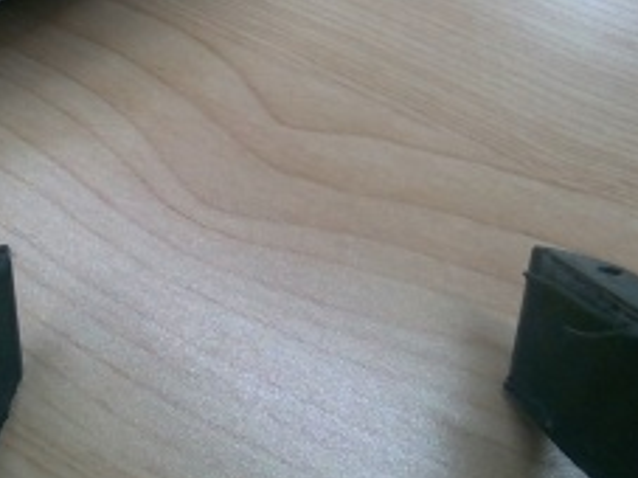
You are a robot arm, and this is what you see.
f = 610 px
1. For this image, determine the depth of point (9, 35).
0.128 meters
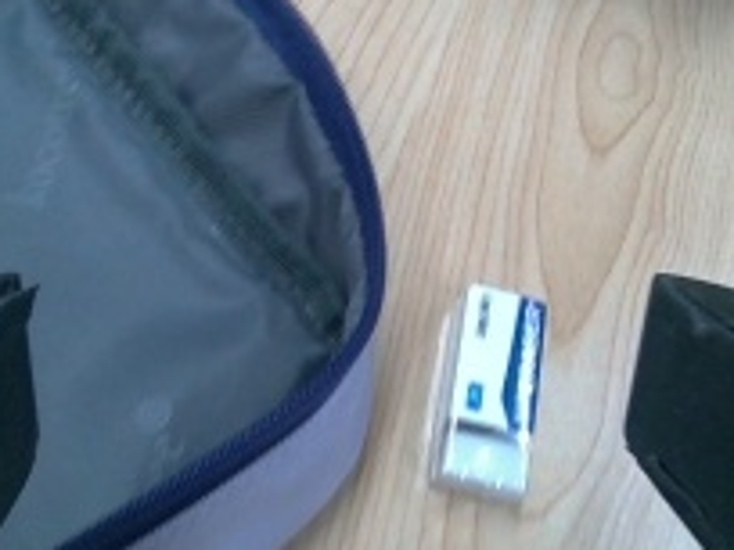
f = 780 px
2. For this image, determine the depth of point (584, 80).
0.221 meters
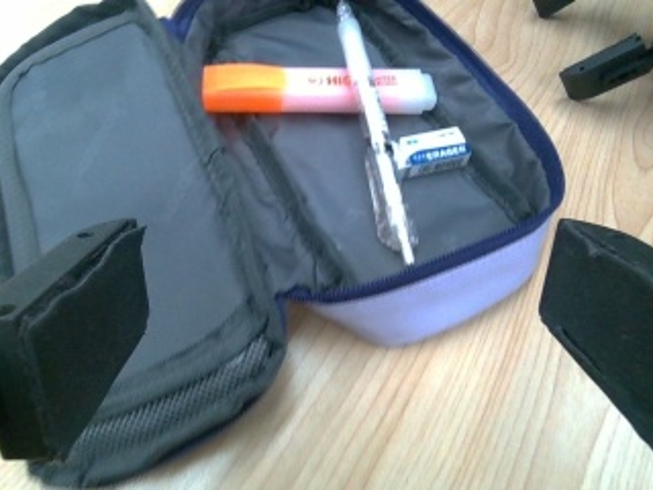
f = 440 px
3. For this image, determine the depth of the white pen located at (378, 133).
0.211 meters
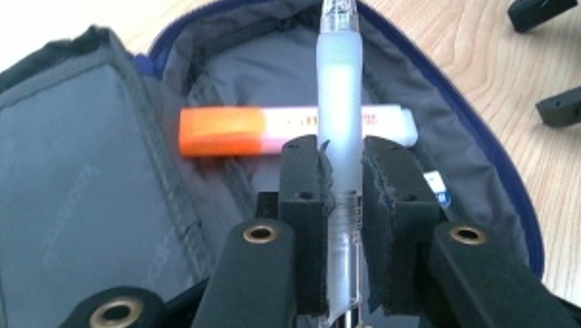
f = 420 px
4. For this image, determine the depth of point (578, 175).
0.231 meters
